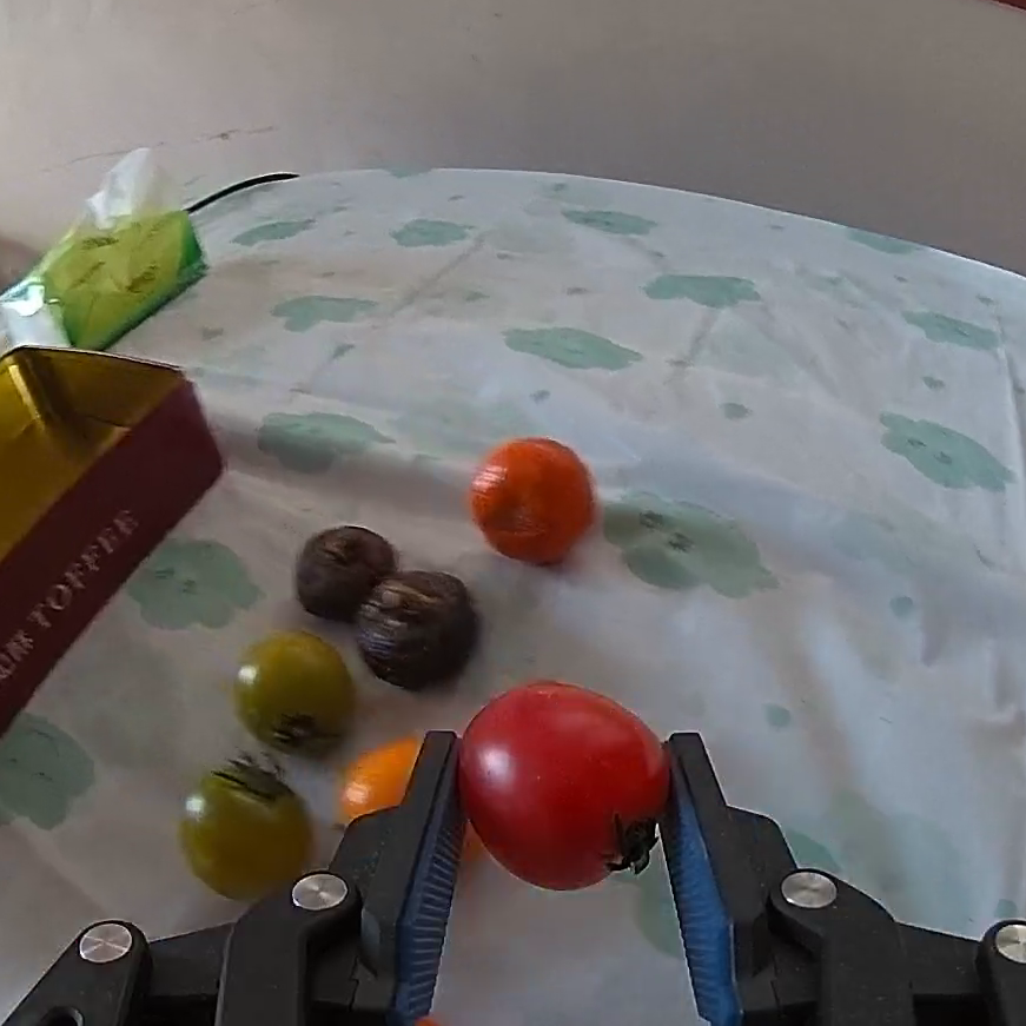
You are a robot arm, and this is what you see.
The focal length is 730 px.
If I tell someone to run a cable straight from the camera to one object, which needs more cable, the red tomato @ <562, 775> or the dark wrinkled fruit @ <418, 626>? -> The dark wrinkled fruit
If you set aside whichever of the dark wrinkled fruit @ <418, 626> and the red tomato @ <562, 775> is farther from the camera, is the red tomato @ <562, 775> what remains? -> Yes
